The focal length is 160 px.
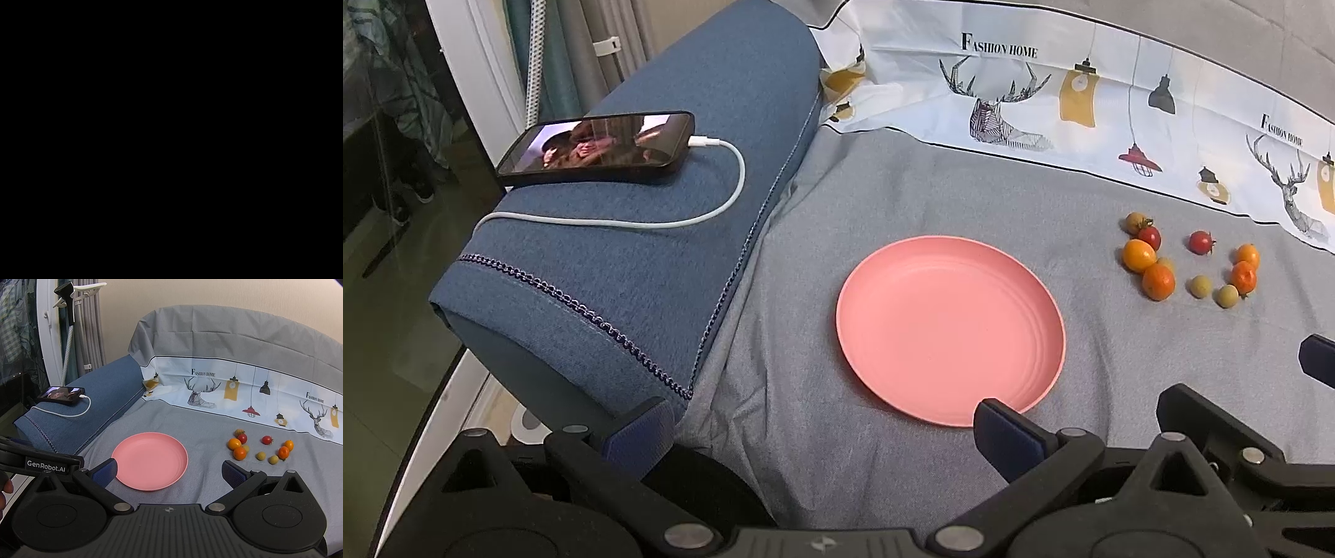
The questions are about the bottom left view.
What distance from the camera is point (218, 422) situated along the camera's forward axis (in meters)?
0.559

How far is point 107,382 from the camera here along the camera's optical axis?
51.1 centimetres

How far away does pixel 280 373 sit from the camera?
58.6 cm

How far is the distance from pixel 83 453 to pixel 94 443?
52mm

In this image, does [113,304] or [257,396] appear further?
[113,304]

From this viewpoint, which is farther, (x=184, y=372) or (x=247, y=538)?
(x=184, y=372)

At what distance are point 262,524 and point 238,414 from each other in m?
0.600

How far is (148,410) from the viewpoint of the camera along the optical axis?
60.1 cm

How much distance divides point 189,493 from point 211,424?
276 millimetres

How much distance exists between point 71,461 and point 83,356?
89.9 centimetres

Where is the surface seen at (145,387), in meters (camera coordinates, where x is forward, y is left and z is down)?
(0.741, 0.117, -0.166)

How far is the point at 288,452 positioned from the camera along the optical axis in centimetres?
38.4

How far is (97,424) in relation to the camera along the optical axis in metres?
0.462

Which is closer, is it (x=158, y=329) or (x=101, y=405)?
(x=101, y=405)

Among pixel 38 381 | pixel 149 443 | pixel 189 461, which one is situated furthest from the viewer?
pixel 38 381

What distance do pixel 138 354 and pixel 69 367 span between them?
44.4 centimetres

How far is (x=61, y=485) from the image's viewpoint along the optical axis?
63 mm

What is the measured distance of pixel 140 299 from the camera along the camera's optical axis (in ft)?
2.475

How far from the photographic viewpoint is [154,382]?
743 mm

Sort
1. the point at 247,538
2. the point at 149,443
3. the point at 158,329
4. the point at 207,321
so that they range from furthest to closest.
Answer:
the point at 158,329 > the point at 207,321 > the point at 149,443 > the point at 247,538

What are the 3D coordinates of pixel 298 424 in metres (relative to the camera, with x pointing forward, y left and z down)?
(0.514, -0.537, 0.008)

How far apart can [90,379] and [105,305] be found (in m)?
0.767

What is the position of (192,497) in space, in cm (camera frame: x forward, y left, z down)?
(32.7, -4.9, 16.5)
